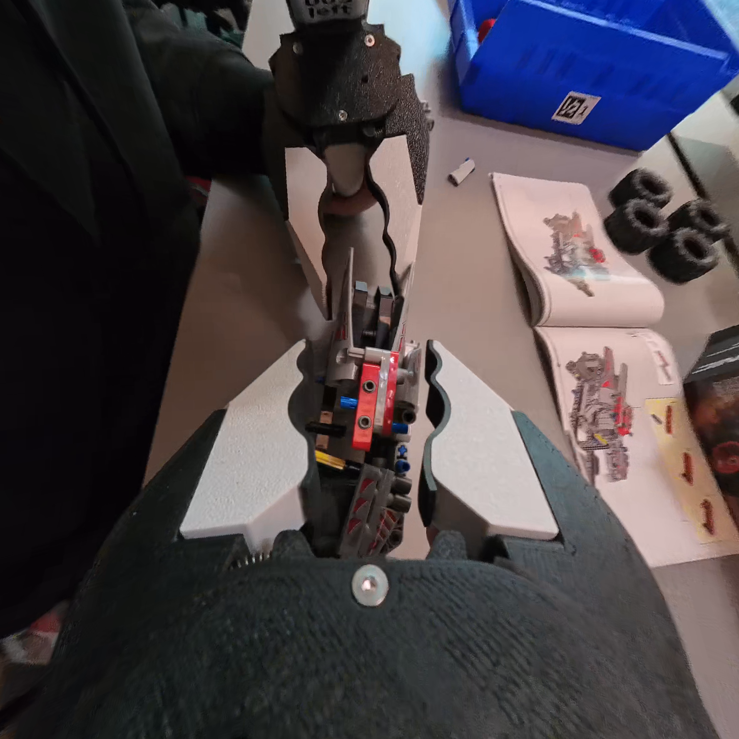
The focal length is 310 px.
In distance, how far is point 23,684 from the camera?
47.3cm

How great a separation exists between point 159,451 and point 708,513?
407 millimetres

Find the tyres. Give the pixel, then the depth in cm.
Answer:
[663, 236], 32.5 cm

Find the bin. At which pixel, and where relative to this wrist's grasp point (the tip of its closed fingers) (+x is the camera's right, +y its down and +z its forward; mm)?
(592, 68), offset (238, -308, 179)

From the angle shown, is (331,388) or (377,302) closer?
(331,388)

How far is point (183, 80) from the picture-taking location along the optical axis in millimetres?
237

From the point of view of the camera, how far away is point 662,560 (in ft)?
0.740

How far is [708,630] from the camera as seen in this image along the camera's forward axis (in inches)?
8.41

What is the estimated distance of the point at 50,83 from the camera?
121 mm

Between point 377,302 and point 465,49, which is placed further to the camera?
point 465,49

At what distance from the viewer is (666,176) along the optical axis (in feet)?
1.343

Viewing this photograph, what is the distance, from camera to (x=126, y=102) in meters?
0.167

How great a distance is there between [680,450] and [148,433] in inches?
16.36

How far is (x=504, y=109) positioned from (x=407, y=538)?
479 mm

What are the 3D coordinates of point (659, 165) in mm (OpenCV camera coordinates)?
(389, -274, 416)

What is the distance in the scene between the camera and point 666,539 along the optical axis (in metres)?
0.232

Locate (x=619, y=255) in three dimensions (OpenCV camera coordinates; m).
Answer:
(0.272, -0.124, 0.338)

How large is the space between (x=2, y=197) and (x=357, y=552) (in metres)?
0.197

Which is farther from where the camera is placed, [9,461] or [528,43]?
[528,43]
